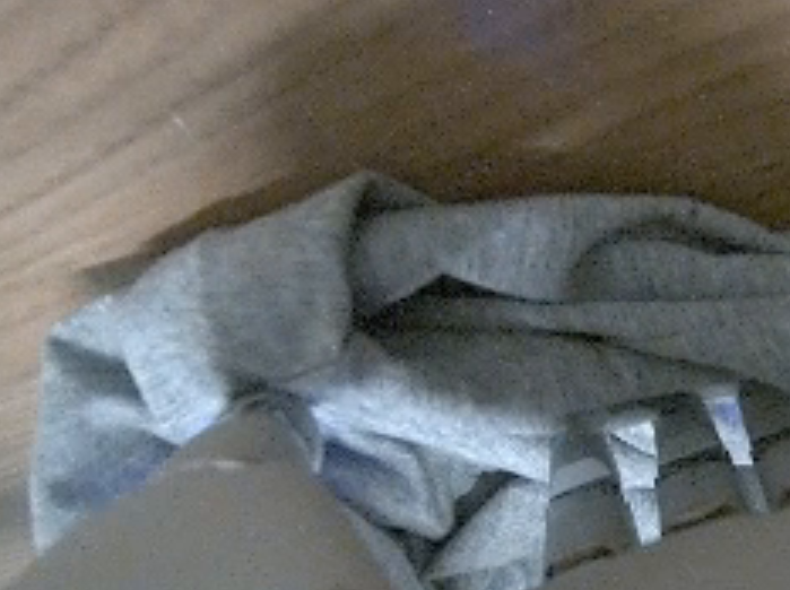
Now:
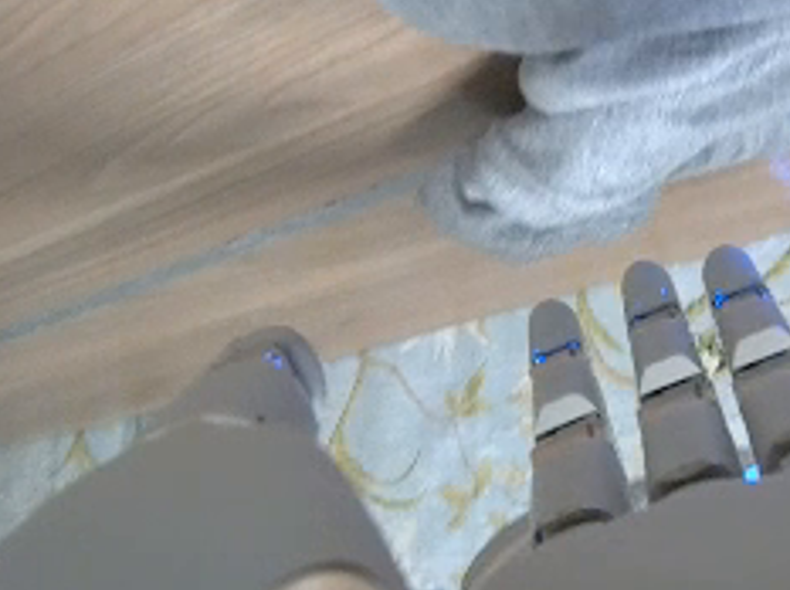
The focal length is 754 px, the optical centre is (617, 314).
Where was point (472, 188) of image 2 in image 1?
out of view
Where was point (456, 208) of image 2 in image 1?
out of view
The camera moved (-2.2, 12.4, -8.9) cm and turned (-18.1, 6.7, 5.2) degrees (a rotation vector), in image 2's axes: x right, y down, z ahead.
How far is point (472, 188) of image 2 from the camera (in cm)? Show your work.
In image 1: out of view, so can't triangulate
Depth ≈ 39.6 cm
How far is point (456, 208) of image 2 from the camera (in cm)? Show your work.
In image 1: out of view, so can't triangulate
Depth ≈ 42.0 cm
